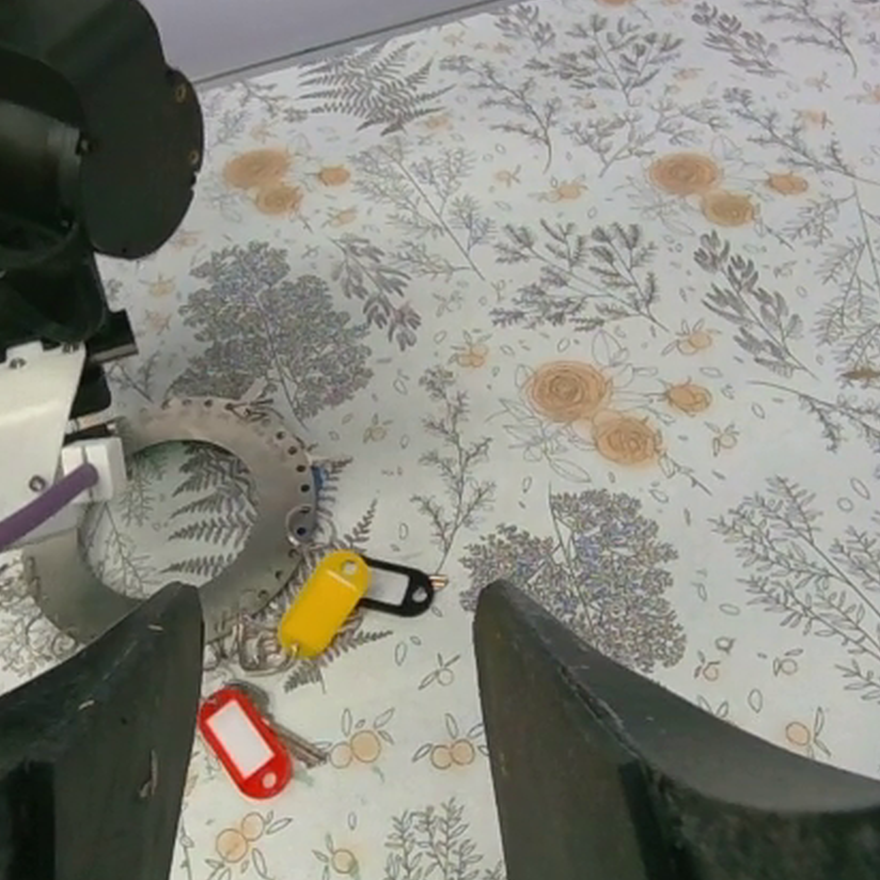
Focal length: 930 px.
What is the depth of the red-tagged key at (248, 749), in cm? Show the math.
Physical span ≈ 4.8 cm
Edge pixels: (211, 697), (279, 792)
Span in pixels = √((279 − 211)² + (792 − 697)²) = 117 px
Distance from the camera = focal length × physical span / span in pixels = 930 × 4.8 / 117 = 38.2 cm
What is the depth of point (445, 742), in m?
0.35
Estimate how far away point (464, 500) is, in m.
0.41
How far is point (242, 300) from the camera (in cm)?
52.5
